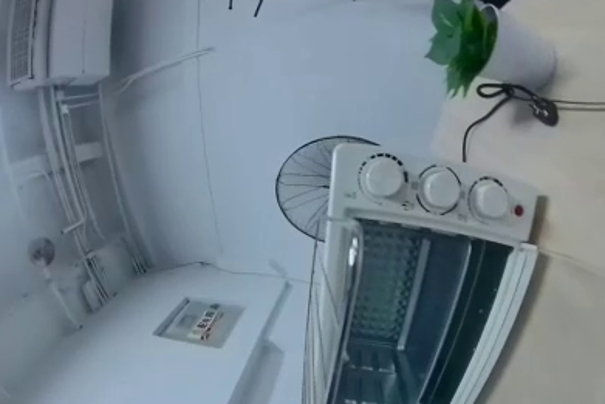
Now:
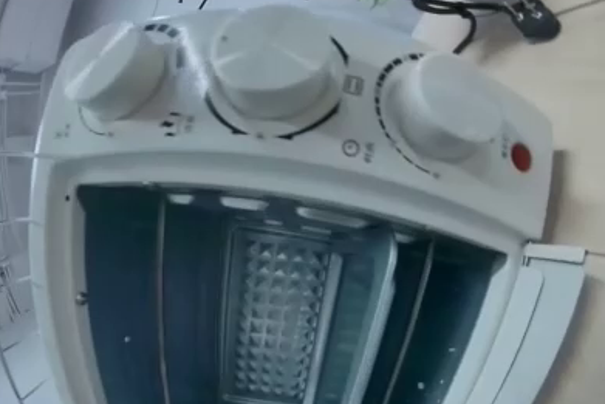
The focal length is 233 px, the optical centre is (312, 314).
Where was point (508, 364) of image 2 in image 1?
[514, 289]
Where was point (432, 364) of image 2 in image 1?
[485, 296]
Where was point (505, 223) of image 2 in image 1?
[512, 237]
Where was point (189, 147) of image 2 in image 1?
[412, 214]
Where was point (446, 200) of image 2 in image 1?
[488, 231]
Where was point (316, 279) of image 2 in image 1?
[410, 254]
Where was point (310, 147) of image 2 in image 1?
[448, 217]
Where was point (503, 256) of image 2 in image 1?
[512, 247]
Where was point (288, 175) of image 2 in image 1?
[440, 225]
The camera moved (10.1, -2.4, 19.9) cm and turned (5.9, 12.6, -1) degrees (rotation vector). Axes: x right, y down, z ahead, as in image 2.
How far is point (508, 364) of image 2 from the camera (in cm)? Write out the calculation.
Match in image 1: (514, 289)
Lens distortion: too large to triangulate
Depth ≈ 9.2 cm
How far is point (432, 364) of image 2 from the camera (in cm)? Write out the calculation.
Match in image 1: (485, 296)
Lens distortion: too large to triangulate
Depth ≈ 15.3 cm
